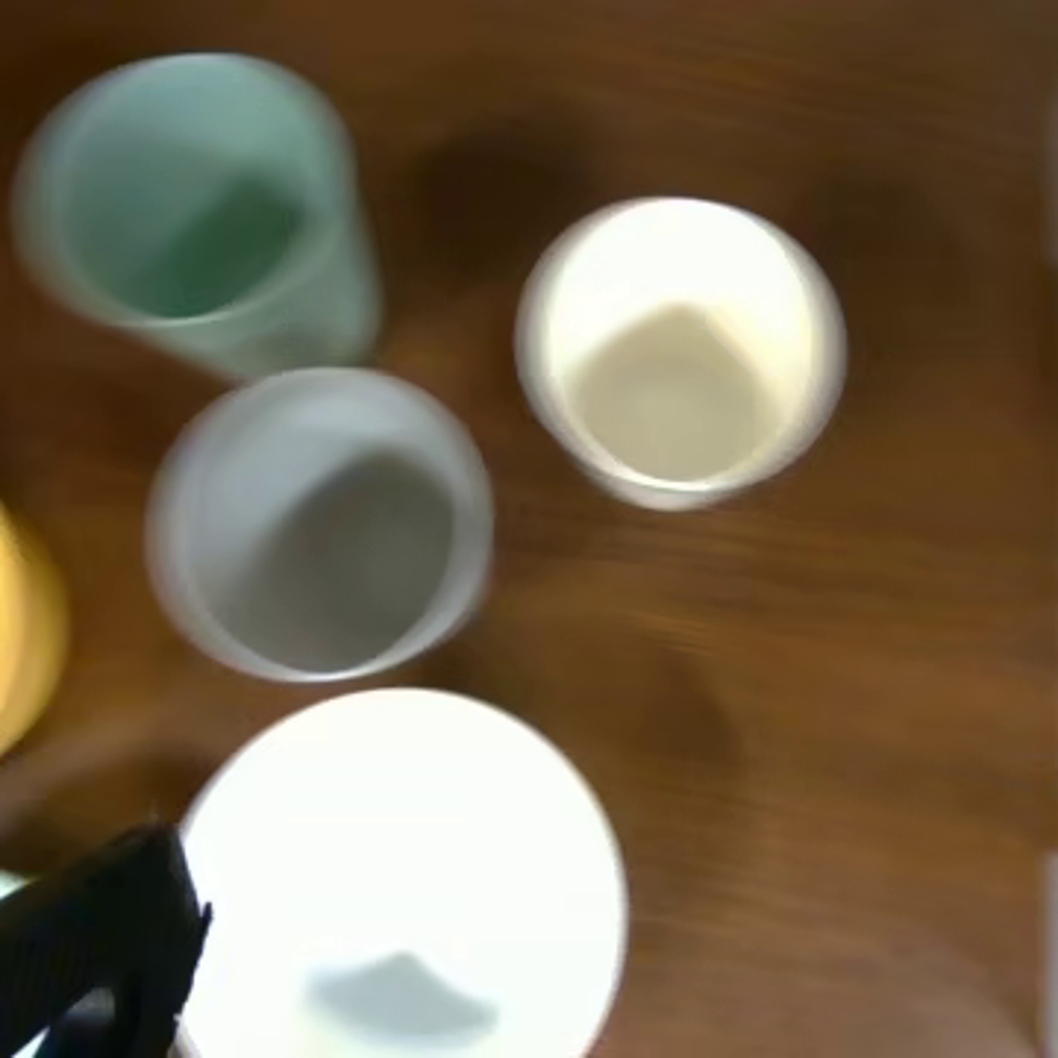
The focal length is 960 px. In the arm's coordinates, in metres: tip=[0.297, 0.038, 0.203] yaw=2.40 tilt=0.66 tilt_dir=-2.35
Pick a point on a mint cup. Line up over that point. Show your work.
Mint cup: at (183, 210)
Where the gripper would land: (637, 773)
Gap right in the image: about -0.143 m
Gap up in the image: about 0.169 m
Image right, in the arm's axes = (cos(yaw), sin(yaw)) = (cos(2.40), sin(2.40)) = (-0.737, 0.675)
Image up, in the arm's axes = (-sin(yaw), cos(yaw)) = (-0.675, -0.737)
Move = gap right * image right + gap up * image up = -0.143 * (-0.737, 0.675) + 0.169 * (-0.675, -0.737) = (-0.009, -0.221) m
New position = tip + move = (0.297, 0.038) + (-0.009, -0.221) = (0.288, -0.183) m
Length of the move = sqrt((-0.009)^2 + (-0.221)^2) = 0.221 m
Already lined up (within 0.02 m)? 0.221 >= 0.02, so no
